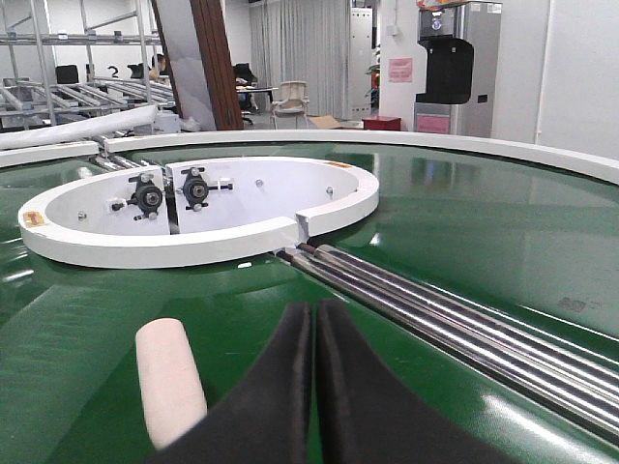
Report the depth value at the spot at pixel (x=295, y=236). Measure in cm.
69.2
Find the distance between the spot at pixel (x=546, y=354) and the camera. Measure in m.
0.436
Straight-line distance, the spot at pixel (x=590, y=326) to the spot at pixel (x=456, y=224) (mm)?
322
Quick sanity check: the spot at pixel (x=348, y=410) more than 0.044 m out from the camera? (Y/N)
Y
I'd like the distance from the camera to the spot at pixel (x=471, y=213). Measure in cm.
84.7
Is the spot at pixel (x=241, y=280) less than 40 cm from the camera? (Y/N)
N
